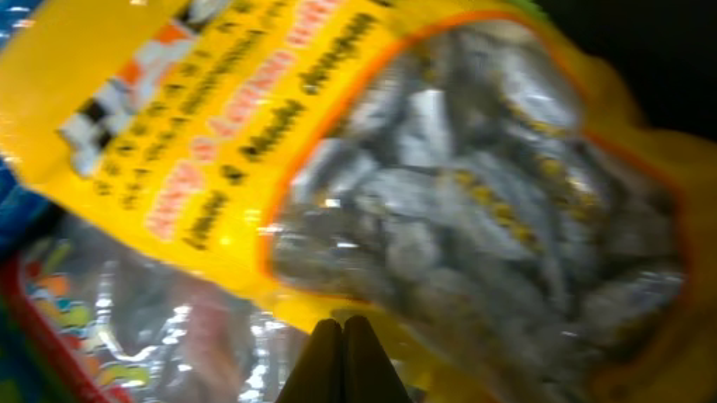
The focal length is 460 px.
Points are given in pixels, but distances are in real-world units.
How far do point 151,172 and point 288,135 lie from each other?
0.028 meters

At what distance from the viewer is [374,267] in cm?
9.1

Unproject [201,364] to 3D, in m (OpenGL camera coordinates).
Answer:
(-0.042, -0.043, -0.120)

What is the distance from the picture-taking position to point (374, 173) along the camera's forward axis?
0.089 meters

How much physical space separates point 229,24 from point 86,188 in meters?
0.045

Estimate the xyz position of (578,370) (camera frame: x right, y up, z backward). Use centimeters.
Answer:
(4.3, -3.3, -9.2)

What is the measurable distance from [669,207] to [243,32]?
0.090 meters

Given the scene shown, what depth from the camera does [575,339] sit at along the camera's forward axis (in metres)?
0.092

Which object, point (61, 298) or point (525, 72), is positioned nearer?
point (525, 72)

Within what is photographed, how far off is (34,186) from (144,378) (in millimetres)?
57

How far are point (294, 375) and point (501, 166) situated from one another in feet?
0.181

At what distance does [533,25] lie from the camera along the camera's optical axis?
9.1 cm

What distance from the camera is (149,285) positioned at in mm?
121

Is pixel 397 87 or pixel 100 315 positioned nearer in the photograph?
pixel 397 87

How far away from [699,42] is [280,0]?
0.077m

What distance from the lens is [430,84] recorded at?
0.282 ft

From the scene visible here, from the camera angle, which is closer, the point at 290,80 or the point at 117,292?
the point at 290,80

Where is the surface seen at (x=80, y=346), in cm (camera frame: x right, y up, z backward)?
(-7.5, -3.9, -12.0)

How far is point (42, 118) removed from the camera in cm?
9.7

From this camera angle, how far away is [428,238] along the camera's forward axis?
9.2 centimetres

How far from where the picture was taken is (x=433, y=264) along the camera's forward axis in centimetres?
9.2
